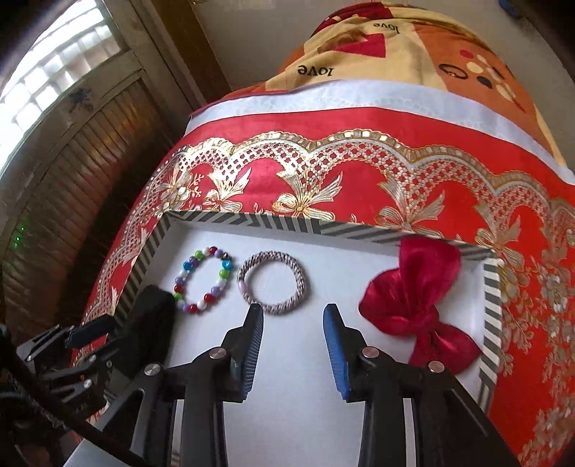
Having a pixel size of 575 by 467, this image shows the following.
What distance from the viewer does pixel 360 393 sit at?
61mm

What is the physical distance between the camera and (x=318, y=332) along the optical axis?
6.28 inches

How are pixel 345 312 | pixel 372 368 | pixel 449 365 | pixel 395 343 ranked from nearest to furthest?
pixel 372 368, pixel 449 365, pixel 395 343, pixel 345 312

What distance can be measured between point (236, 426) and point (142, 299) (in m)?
0.14

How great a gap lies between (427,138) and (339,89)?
127mm

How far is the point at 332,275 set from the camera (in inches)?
7.00

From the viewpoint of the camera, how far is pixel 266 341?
0.17 metres

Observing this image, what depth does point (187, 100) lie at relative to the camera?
1.527ft

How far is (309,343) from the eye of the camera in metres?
0.16

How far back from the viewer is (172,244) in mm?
236

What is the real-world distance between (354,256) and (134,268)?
224 mm

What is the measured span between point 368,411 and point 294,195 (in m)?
0.21

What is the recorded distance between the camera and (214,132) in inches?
11.27

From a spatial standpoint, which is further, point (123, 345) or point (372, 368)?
point (123, 345)

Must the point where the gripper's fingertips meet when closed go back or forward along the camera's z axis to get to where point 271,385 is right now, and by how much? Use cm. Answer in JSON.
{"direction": "forward", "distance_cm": 1.9}

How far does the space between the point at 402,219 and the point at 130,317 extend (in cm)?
27.6

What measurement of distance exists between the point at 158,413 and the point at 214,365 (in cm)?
2.8

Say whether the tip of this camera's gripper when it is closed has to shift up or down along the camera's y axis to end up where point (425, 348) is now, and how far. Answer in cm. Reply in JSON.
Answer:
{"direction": "down", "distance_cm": 2.5}

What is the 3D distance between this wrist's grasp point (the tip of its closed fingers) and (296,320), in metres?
0.04

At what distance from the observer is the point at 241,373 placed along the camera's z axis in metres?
0.07

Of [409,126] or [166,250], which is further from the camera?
[166,250]

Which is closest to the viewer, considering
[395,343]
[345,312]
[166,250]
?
[395,343]

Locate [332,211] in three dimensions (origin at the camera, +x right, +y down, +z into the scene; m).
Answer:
(0.042, -0.043, 0.212)

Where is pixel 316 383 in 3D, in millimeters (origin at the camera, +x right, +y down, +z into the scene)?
(19, 94, 141)

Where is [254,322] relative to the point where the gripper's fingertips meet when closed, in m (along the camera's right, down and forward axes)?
(-0.018, -0.004, -0.027)

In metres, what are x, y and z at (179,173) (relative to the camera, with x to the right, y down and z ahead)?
(-0.175, -0.130, 0.306)

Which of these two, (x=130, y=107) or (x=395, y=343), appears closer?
(x=395, y=343)
